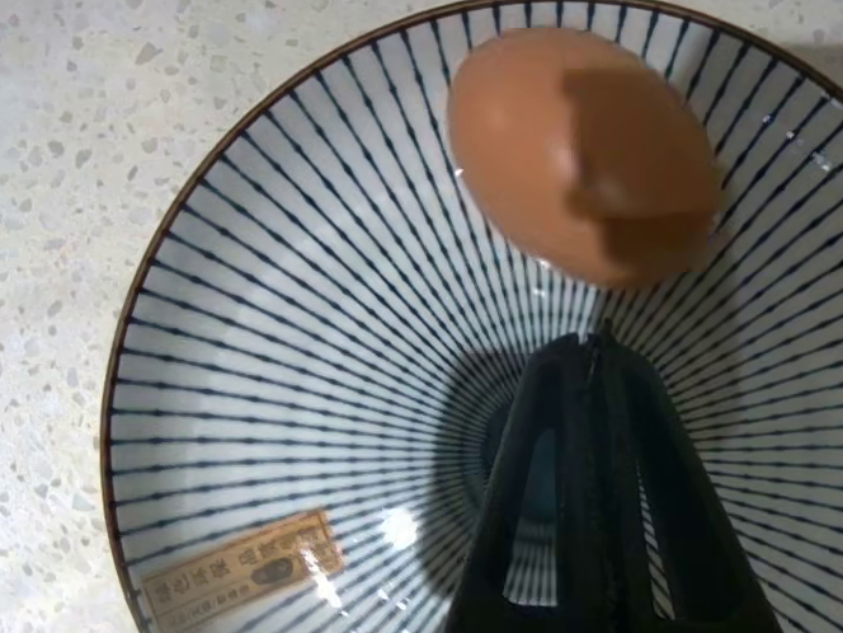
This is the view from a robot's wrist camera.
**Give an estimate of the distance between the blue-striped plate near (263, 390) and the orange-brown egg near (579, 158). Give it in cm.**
8.5 cm

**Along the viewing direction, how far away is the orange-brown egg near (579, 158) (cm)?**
15.0 cm

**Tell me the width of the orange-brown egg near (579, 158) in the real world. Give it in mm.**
41 mm

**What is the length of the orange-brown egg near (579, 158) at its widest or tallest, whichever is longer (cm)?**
5.8 cm

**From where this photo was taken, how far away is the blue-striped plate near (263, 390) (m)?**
0.181 m

